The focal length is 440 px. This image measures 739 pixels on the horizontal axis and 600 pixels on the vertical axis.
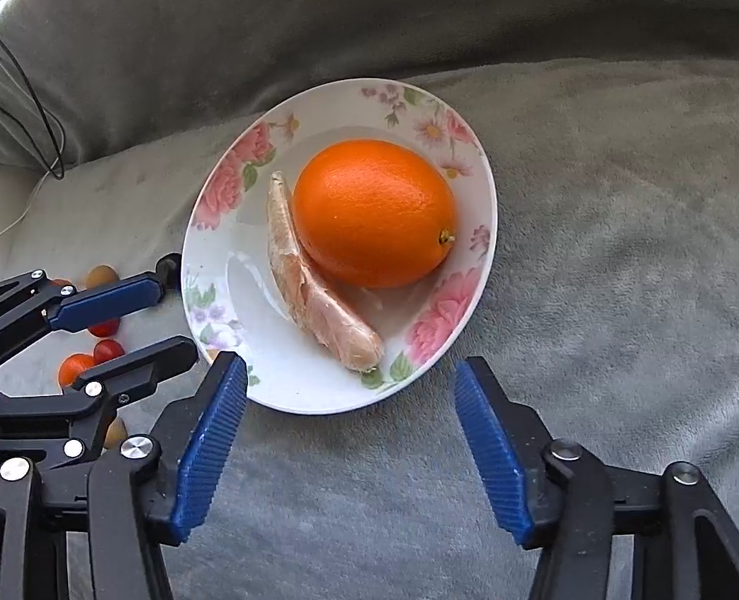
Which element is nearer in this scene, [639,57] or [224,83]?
[639,57]

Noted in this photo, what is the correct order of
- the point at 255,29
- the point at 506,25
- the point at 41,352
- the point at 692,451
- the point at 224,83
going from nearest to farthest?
the point at 692,451, the point at 506,25, the point at 255,29, the point at 224,83, the point at 41,352

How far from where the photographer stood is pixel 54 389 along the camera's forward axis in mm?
327

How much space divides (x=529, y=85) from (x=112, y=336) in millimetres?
346

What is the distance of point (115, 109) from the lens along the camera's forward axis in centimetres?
33.1

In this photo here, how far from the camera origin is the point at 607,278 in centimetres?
17.9

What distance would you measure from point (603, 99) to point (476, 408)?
0.618 ft

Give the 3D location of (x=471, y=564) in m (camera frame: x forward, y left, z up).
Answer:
(0.169, -0.047, -0.121)

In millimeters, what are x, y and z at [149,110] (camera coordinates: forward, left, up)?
(333, 200, 169)

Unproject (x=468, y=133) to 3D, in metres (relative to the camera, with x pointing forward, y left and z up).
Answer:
(0.188, -0.047, 0.076)

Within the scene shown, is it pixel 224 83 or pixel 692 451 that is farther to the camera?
pixel 224 83

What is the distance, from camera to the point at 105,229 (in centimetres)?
34.4

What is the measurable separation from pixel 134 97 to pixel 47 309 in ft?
0.78

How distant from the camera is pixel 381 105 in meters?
0.22

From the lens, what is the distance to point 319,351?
0.22 metres

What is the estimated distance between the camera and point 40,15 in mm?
199

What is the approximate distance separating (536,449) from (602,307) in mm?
120

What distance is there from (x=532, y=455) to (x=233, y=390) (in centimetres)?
7.5

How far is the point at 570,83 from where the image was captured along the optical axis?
20.3cm

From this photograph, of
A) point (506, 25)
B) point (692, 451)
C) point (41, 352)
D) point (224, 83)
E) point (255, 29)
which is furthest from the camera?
point (41, 352)

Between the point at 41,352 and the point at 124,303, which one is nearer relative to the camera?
the point at 124,303

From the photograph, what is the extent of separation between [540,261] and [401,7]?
6.49 inches

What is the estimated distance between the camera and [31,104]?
0.31 metres
